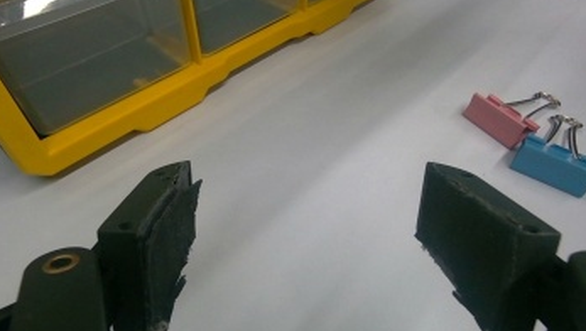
Q: What's the z-distance of pixel [480, 166] from the camera (mm)?
A: 247 millimetres
Q: Tell me the distance from the viewpoint to pixel [358, 304]. Give it in mm.
A: 183 millimetres
Q: what depth is pixel [517, 132] at
Give it in mm.
A: 249 millimetres
Q: Which of pixel [49, 54] and pixel [374, 68] is at the greater distance from the camera?
A: Pixel [374, 68]
Q: Tell me the distance from the viewpoint to pixel [536, 85]. Give it in mm.
A: 311 millimetres
